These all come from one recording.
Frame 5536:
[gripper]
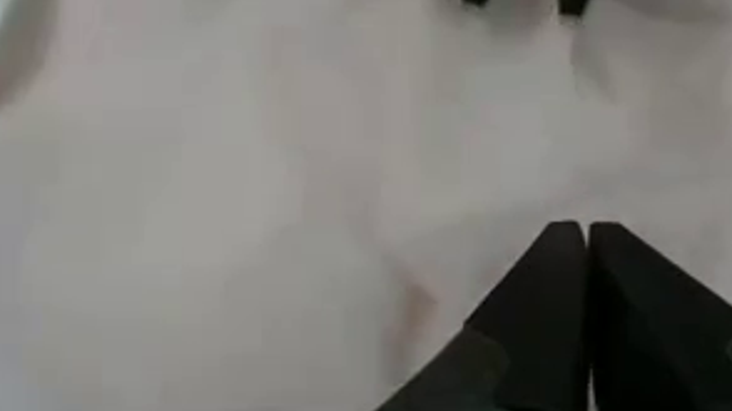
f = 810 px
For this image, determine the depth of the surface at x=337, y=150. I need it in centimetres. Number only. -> 13.6
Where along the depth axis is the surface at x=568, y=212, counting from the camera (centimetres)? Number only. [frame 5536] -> 12.6
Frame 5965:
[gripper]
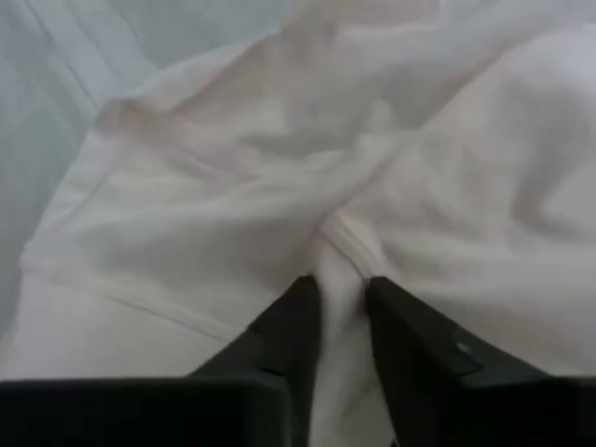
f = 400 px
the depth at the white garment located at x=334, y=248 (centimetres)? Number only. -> 11.0
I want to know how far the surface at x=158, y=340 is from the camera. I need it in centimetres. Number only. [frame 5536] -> 12.5
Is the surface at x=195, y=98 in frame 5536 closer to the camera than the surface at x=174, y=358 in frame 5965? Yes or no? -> no
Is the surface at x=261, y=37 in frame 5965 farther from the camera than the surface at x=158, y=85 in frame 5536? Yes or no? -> no
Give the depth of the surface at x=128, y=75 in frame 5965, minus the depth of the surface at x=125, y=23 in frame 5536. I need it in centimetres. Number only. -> -2.3
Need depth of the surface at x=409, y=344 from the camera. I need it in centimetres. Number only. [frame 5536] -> 12.1
